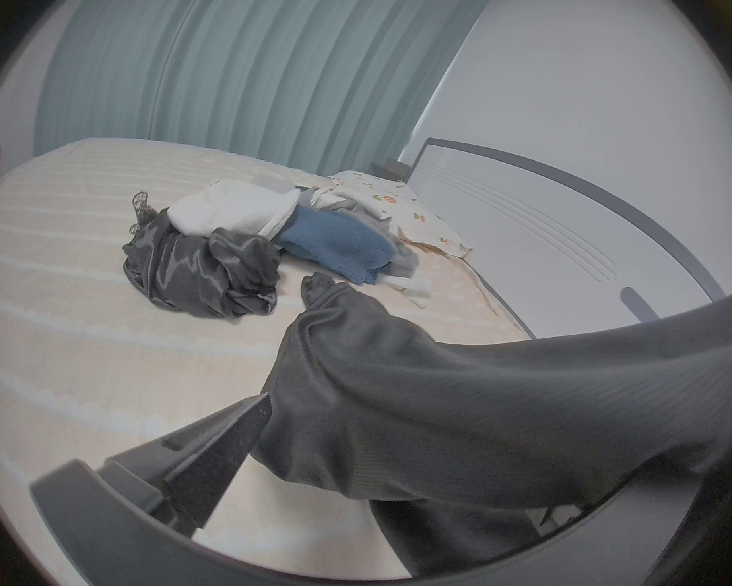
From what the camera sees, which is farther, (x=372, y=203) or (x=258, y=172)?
(x=258, y=172)

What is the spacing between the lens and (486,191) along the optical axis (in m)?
0.658

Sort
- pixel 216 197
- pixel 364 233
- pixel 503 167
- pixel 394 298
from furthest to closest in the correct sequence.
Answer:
pixel 503 167 → pixel 394 298 → pixel 364 233 → pixel 216 197

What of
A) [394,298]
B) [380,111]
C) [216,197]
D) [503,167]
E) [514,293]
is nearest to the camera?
[216,197]

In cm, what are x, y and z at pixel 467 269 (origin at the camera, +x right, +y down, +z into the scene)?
(34.0, -7.9, 66.1)

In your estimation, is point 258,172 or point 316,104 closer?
point 258,172

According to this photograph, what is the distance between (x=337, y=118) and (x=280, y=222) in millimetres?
1347

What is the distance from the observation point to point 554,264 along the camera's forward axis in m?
0.437

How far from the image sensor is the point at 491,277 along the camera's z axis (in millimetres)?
614

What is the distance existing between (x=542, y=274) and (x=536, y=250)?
75 mm

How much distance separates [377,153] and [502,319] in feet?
4.627

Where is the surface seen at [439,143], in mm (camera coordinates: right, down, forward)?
(387, -783, 924)

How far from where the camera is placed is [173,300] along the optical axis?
162 millimetres

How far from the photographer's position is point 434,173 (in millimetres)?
934

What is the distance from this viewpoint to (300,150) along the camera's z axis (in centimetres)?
116.7

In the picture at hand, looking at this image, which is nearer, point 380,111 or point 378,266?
point 378,266

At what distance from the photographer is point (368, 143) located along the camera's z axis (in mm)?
1287

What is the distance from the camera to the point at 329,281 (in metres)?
0.272

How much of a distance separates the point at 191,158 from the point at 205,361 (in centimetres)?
83.4

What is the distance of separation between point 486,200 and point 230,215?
2.576 feet

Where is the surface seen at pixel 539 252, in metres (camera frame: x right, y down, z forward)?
(0.487, -0.114, 0.478)

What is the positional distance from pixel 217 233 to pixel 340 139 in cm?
140.9

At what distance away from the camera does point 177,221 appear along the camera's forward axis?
19.3cm
